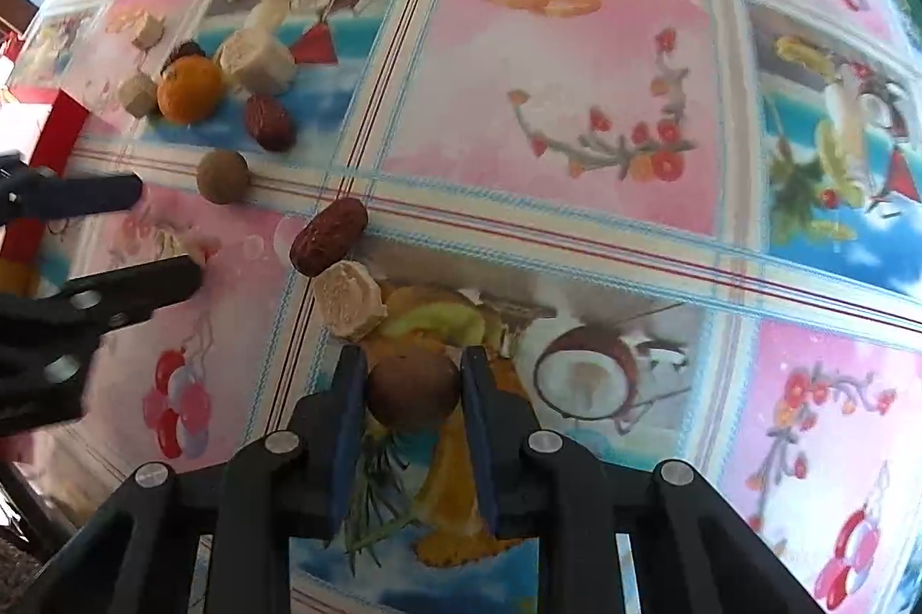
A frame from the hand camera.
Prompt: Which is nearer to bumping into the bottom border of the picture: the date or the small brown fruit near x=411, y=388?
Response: the small brown fruit

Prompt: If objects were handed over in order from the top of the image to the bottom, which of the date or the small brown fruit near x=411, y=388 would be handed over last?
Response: the small brown fruit

